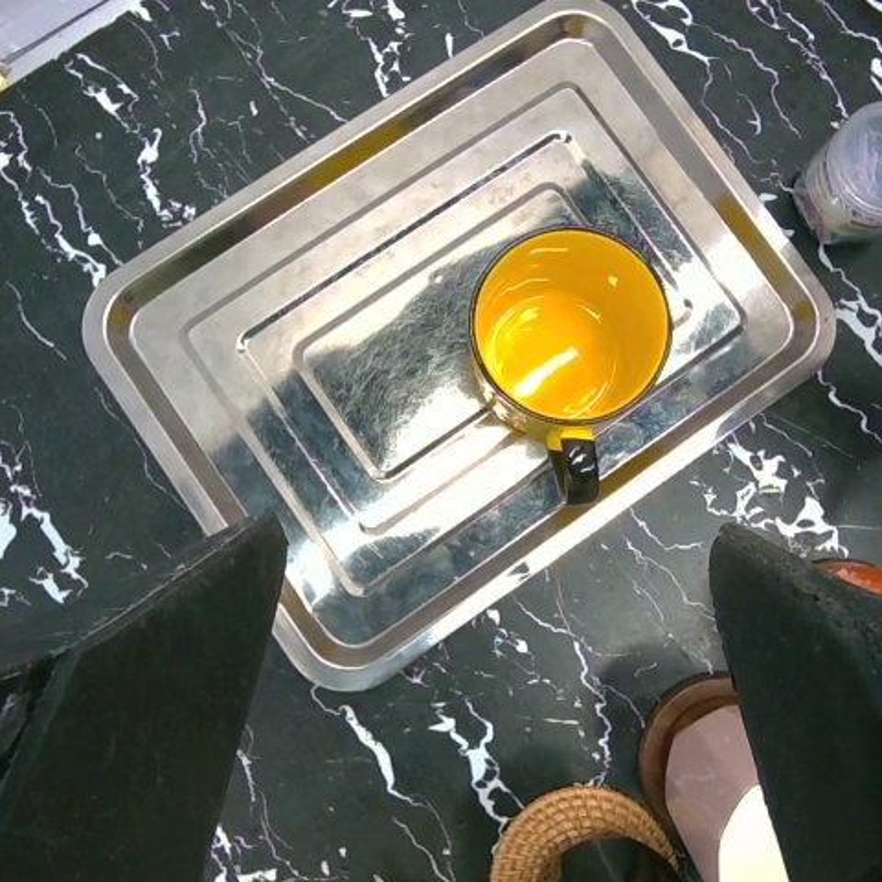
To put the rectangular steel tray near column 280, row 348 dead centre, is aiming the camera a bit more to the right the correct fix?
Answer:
no
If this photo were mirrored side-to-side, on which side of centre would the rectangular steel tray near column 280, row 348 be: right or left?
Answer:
right
